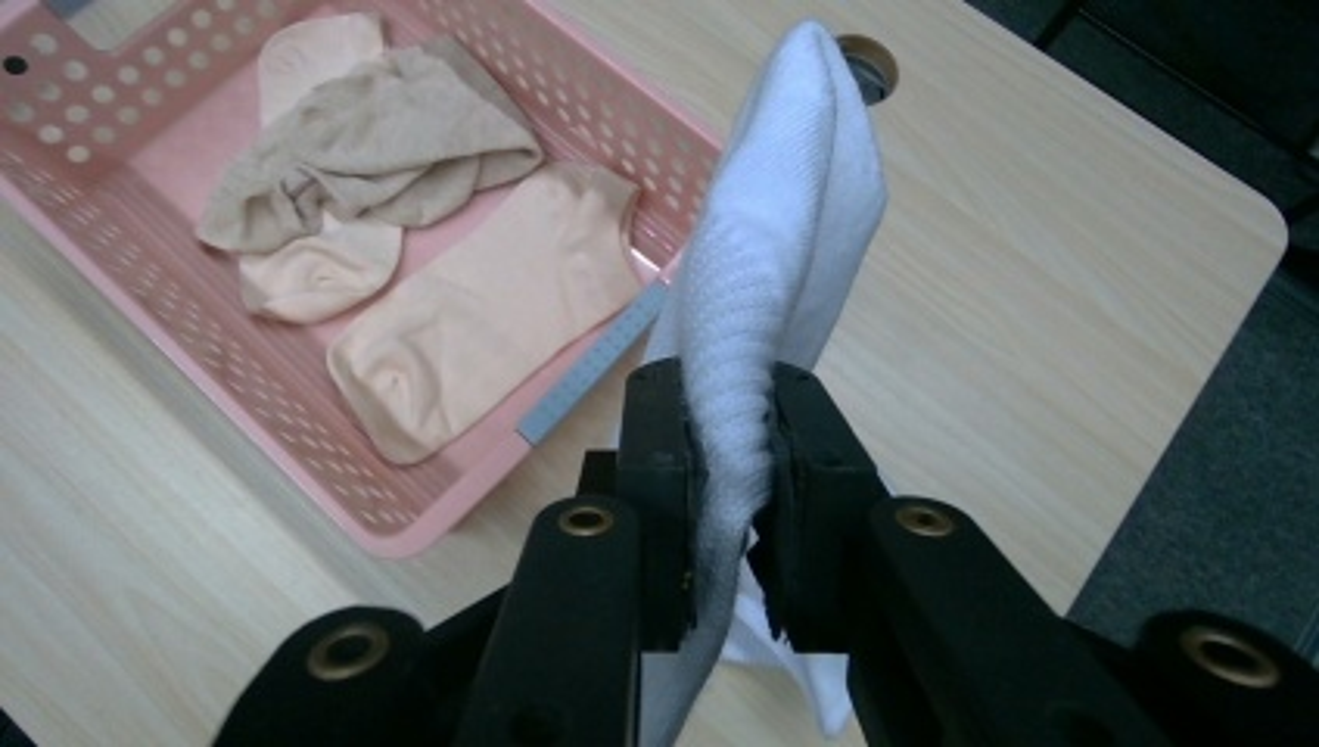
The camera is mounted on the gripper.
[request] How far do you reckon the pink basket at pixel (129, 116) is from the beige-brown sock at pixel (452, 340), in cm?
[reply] ~20.4cm
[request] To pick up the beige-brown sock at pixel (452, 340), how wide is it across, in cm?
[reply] Best guess: 7.6cm.
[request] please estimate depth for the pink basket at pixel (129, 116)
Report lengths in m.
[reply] Estimated at 0.343m.
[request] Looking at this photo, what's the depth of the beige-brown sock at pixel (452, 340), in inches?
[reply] It's roughly 13.2in from the lens.
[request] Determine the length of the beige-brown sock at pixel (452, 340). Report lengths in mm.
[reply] I'd put the beige-brown sock at pixel (452, 340) at 172mm.
